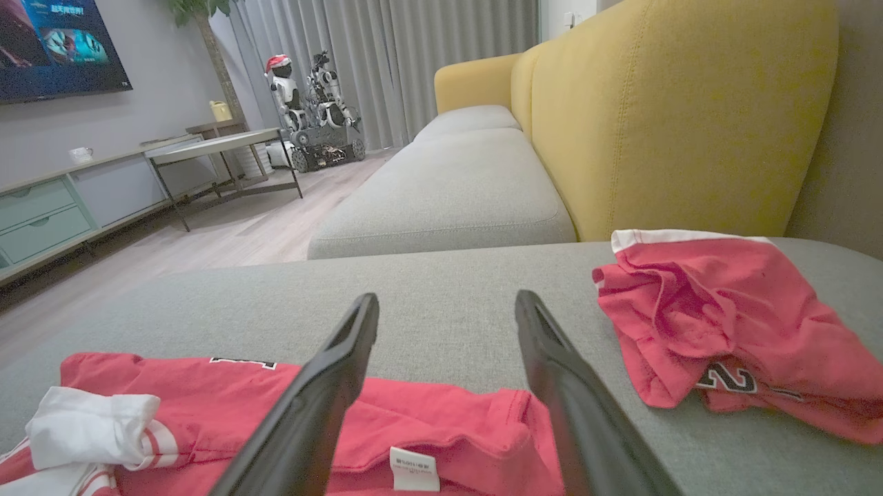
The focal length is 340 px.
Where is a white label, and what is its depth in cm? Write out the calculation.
Pixel: (412, 466)
Endpoints: (391, 468), (436, 470)
Size in pixels = √((436 − 391)² + (470 − 468)²) = 45 px
Physical size ≈ 2.6 cm
Distance from the camera = focal length × physical size ÷ size in pixels = 340 × 2.6 ÷ 45 = 19.6 cm
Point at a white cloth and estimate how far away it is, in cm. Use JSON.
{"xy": [87, 426], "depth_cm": 23.6}
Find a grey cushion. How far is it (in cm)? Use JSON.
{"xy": [461, 193], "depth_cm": 73.4}
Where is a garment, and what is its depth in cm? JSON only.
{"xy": [731, 333], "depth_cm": 18.6}
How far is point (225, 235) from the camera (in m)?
1.891
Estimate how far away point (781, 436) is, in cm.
19.2
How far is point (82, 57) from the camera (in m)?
1.983
